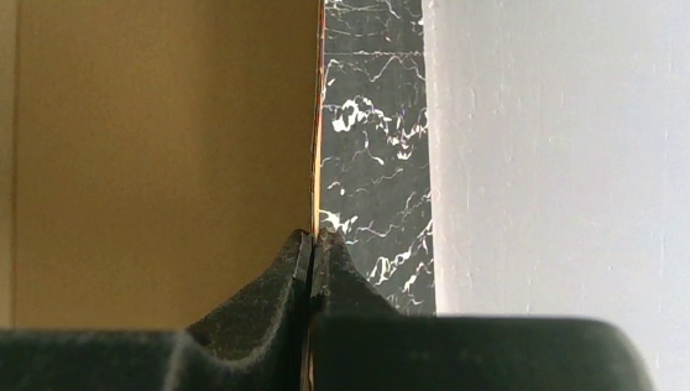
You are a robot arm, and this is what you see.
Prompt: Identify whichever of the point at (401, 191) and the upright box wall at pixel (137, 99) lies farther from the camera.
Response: Looks like the point at (401, 191).

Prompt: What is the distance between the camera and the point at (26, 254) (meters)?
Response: 0.194m, roughly.

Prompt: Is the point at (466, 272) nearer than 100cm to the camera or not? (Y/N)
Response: Y.

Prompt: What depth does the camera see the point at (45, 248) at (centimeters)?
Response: The camera is 19.1cm from the point at (45, 248).

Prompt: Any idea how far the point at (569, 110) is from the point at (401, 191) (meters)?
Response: Estimated: 0.194m.

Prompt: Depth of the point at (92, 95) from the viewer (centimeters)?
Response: About 18.3cm.

